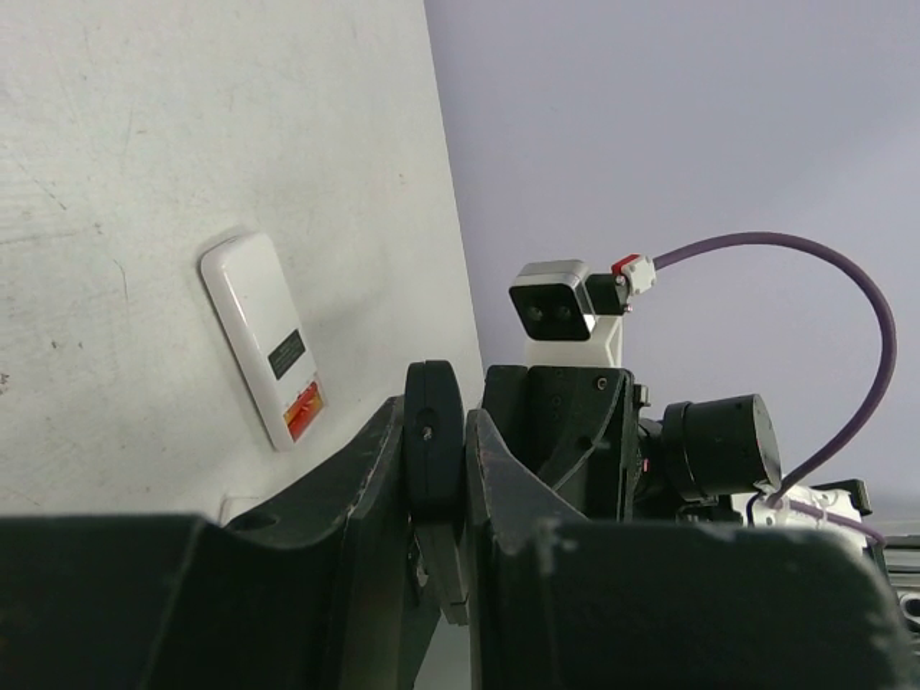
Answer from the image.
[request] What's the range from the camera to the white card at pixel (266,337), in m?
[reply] 0.330 m
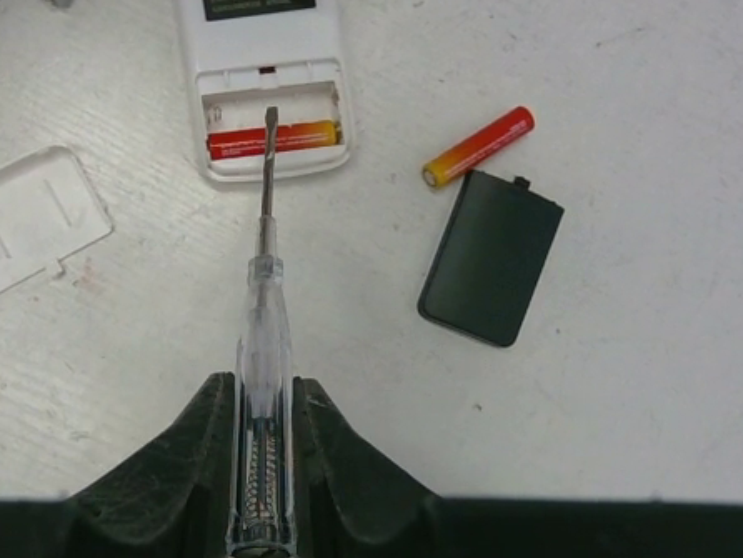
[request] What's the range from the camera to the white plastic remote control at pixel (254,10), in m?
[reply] 0.213 m
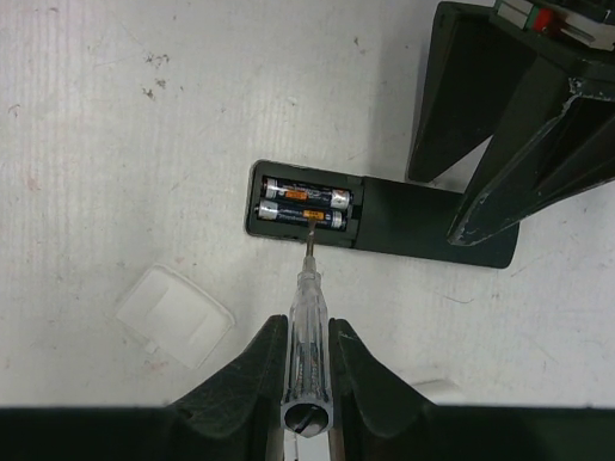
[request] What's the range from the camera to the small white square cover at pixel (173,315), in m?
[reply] 0.230 m
